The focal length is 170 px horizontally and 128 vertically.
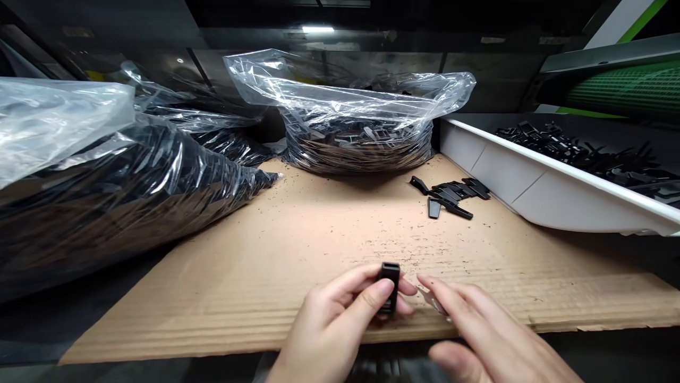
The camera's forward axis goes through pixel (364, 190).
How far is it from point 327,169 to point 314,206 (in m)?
0.10

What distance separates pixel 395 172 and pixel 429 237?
0.652 ft

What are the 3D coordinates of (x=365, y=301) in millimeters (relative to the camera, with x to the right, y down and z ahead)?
(1, 104, 119)

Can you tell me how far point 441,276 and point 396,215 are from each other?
4.42 inches

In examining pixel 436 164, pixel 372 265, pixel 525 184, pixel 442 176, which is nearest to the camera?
pixel 372 265

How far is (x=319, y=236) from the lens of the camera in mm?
228

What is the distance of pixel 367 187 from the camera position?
13.03 inches

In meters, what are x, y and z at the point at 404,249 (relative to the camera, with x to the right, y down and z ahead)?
(0.051, 0.097, 0.213)

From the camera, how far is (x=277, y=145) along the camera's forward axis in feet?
1.54

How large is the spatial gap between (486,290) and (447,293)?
0.10m

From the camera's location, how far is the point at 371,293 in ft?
0.41

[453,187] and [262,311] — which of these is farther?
[453,187]

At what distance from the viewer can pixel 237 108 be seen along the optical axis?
0.38 m

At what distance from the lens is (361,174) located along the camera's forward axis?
1.195ft

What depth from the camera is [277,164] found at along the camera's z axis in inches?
16.17

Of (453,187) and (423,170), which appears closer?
(453,187)

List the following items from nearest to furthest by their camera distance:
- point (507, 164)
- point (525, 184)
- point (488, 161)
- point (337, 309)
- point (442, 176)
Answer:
point (337, 309) → point (525, 184) → point (507, 164) → point (488, 161) → point (442, 176)

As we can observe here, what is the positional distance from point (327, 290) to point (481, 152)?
14.65 inches

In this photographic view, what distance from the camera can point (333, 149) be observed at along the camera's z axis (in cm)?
24.5

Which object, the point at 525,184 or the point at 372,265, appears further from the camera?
the point at 525,184

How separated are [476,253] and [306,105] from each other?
1.040ft

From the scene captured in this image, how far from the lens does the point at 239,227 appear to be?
0.787ft

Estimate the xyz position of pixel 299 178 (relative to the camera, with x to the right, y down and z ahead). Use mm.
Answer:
(-135, -35, 356)
